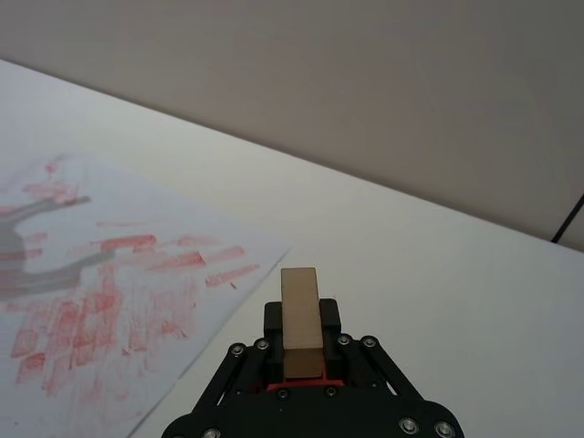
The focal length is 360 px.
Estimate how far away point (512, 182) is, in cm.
31.5
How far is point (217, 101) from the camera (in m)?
0.436
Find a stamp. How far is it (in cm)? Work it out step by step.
Pixel: (301, 316)
Edges: (299, 268), (304, 379)
Apparent size = √((304 − 299)² + (379 − 268)²) = 111 px
Actual size ≈ 4.9 cm
Distance from the camera = focal length × actual size / apparent size = 360 × 4.9 / 111 = 15.9 cm
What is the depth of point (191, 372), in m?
0.213
